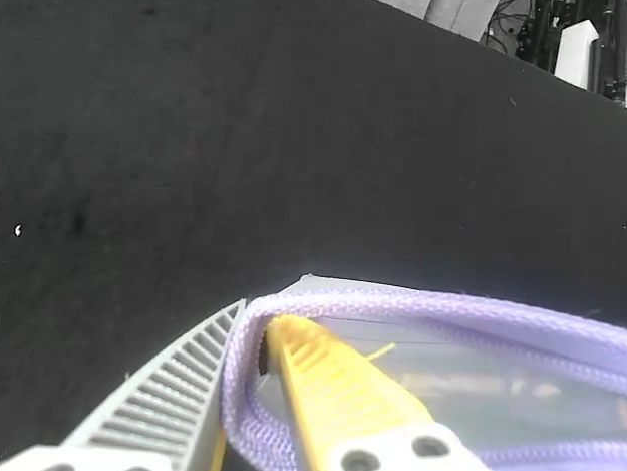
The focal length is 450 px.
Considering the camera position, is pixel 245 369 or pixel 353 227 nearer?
pixel 245 369

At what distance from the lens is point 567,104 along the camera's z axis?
0.367 meters

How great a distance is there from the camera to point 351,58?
36.1 cm

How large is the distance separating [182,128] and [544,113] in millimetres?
281

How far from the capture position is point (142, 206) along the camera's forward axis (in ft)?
1.010

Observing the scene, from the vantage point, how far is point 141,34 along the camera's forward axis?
13.78 inches

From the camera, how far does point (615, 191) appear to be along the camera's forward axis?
348mm

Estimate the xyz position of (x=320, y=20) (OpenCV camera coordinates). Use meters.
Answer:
(0.006, -0.173, 0.368)

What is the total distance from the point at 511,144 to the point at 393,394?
309mm

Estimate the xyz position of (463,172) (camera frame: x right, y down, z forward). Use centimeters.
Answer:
(11.2, -4.7, 33.9)

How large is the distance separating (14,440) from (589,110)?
18.24 inches

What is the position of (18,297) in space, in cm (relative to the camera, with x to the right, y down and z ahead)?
(-18.5, 3.9, 28.6)

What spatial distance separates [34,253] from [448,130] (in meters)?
0.304

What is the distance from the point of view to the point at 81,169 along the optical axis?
314 mm

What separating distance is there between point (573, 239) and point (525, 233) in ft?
0.120

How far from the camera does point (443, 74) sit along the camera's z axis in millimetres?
366

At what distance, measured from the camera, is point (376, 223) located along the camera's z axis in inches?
12.50

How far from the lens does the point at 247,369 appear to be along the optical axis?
11.7cm

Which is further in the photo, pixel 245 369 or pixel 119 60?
pixel 119 60

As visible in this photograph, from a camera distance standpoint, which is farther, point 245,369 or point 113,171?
point 113,171

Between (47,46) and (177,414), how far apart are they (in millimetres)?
350
